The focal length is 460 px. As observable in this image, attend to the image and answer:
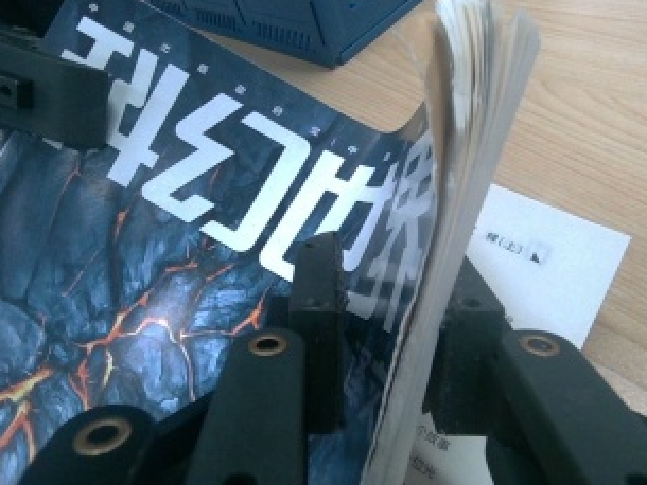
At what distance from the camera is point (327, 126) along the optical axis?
0.478 feet

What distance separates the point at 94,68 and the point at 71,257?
58mm

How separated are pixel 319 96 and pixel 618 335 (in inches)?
7.52

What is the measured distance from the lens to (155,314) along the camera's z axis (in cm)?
14.6

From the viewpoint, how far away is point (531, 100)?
20.8 centimetres

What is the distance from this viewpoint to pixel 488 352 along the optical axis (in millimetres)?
70

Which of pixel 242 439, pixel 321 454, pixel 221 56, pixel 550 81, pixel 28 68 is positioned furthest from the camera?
pixel 550 81

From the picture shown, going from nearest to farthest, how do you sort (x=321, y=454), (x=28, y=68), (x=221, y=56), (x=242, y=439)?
(x=242, y=439)
(x=321, y=454)
(x=28, y=68)
(x=221, y=56)

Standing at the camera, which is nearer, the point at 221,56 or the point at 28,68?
the point at 28,68

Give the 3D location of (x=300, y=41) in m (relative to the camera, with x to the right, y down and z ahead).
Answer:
(-0.014, -0.123, 0.283)

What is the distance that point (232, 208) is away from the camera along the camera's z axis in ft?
0.48

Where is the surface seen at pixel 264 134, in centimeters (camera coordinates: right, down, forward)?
(-1.9, -3.4, 14.6)

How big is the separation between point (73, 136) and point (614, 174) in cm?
18.4

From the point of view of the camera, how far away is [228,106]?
14.5cm

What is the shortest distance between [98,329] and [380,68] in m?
0.20

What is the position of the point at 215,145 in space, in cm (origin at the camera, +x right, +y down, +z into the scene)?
(-3.4, -3.1, 14.6)

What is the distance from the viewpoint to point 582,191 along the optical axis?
6.66 inches

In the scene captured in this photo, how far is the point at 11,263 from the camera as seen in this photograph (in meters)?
0.15

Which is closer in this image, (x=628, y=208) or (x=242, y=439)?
(x=242, y=439)

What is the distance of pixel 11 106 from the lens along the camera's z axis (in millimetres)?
124

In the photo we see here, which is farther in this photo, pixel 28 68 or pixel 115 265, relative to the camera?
pixel 115 265

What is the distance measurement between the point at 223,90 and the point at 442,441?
0.386 ft
